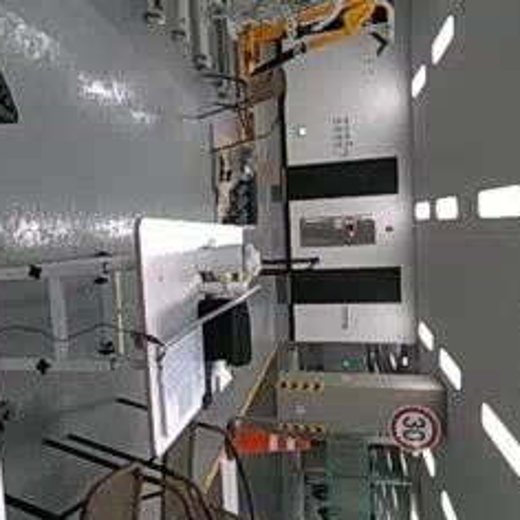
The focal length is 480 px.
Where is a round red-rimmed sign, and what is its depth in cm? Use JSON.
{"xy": [413, 424], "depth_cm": 451.9}
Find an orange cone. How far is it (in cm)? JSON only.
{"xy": [254, 441], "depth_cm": 474.1}
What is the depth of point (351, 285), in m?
9.04
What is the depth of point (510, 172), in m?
4.43
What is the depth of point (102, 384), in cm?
236.4
